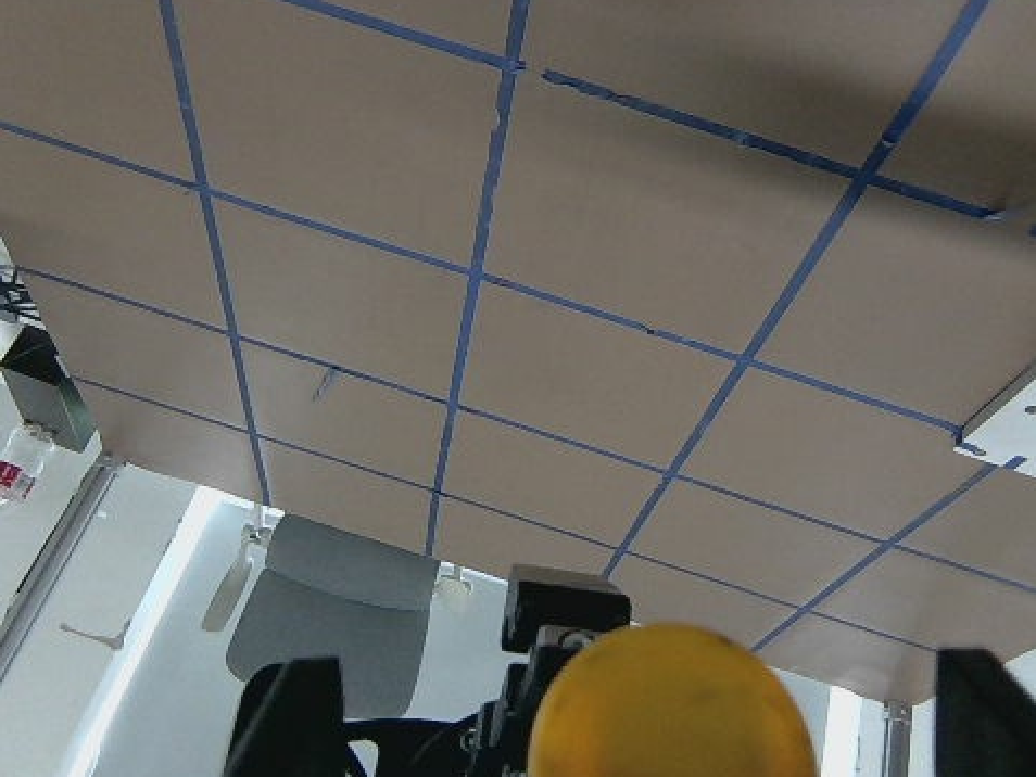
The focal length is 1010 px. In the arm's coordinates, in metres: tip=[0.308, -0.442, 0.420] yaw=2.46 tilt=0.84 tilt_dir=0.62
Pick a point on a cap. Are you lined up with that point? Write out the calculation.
Cap: at (674, 732)
Where the gripper would land if lowered vertically: (637, 660)
Error right in the image ≈ 0.007 m
Error up in the image ≈ -0.001 m
Image right, in the arm's axes = (cos(yaw), sin(yaw)) = (cos(2.46), sin(2.46)) = (-0.777, 0.630)
Image up, in the arm's axes = (-sin(yaw), cos(yaw)) = (-0.630, -0.777)
Move = error right * image right + error up * image up = 0.007 * (-0.777, 0.630) + (-0.001) * (-0.630, -0.777) = (-0.005, 0.005) m
New position = tip + move = (0.308, -0.442) + (-0.005, 0.005) = (0.303, -0.437) m
Distance to move = sqrt((-0.005)^2 + 0.005^2) = 0.007 m
Lined up (within 0.02 m)? 0.007 < 0.02, so yes
